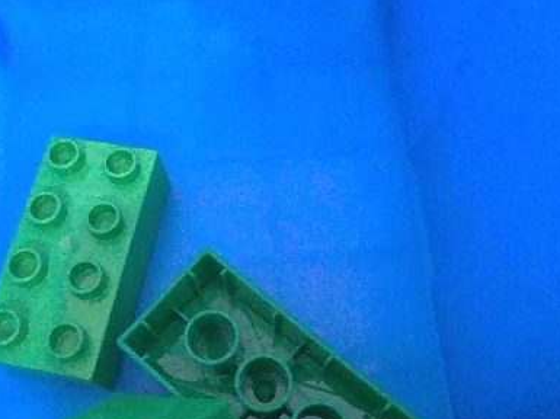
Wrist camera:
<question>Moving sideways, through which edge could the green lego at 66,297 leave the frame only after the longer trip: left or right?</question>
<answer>right</answer>
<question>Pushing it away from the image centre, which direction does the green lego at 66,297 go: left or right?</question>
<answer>left</answer>
